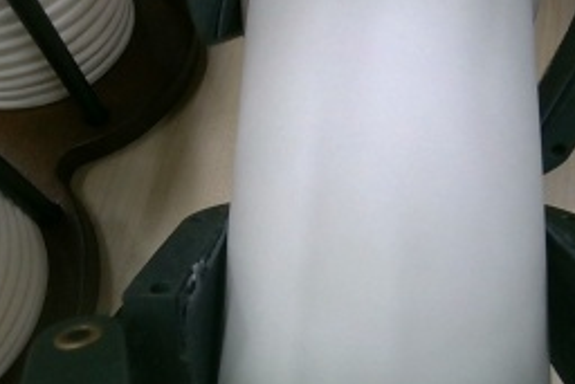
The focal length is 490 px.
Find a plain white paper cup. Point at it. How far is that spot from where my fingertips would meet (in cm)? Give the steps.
Where the fingertips would meet: pixel (374, 239), depth ≈ 11.4 cm
Plain white paper cup: pixel (387, 335), depth ≈ 6.1 cm
Ahead = object depth - fingertip depth = 6.1 - 11.4 = -5.3 cm
Right of the fingertips ≈ -0.3 cm
Down from the fingertips ≈ 0.9 cm
Distance = sqrt(ahead^2 + right^2 + down^2) = sqrt((-5.3)^2 + (-0.3)^2 + 0.9^2) = 5.4 cm
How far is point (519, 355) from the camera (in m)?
0.065
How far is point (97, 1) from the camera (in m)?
0.157
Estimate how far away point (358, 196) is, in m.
0.064
